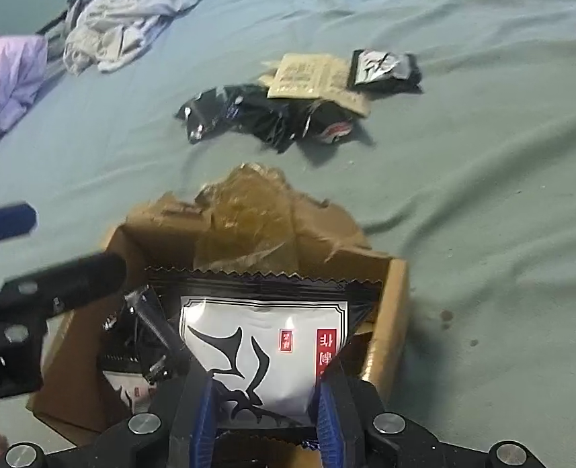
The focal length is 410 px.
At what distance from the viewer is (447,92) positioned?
0.325 meters

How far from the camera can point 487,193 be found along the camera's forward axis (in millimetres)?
248

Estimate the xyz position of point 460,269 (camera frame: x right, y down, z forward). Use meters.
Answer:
(0.098, 0.020, 0.223)

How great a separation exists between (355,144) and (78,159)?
1.252ft

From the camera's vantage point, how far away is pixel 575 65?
0.291 metres

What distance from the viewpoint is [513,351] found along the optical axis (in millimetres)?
182

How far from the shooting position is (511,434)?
158mm

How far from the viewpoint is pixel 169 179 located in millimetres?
386

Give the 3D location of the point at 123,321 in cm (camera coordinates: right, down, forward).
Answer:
(-9.6, 5.1, 22.9)

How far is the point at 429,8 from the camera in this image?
43.4 cm

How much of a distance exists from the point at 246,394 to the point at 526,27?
0.441 meters

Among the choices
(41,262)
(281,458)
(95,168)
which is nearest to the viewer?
(281,458)

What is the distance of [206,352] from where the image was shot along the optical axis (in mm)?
130

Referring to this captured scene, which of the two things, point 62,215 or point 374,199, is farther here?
point 62,215

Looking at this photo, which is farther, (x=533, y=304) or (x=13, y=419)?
(x=13, y=419)

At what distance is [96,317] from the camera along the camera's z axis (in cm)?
22.6

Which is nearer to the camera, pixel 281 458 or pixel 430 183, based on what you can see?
pixel 281 458

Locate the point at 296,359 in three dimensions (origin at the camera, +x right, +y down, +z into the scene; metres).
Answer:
(0.003, 0.038, 0.123)

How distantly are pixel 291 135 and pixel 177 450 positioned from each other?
12.13 inches

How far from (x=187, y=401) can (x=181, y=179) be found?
1.019 ft

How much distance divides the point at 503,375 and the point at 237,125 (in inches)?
12.23

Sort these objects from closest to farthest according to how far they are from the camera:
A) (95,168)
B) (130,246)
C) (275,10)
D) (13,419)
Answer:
(130,246)
(13,419)
(95,168)
(275,10)

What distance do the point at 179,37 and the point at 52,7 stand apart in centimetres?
164.6
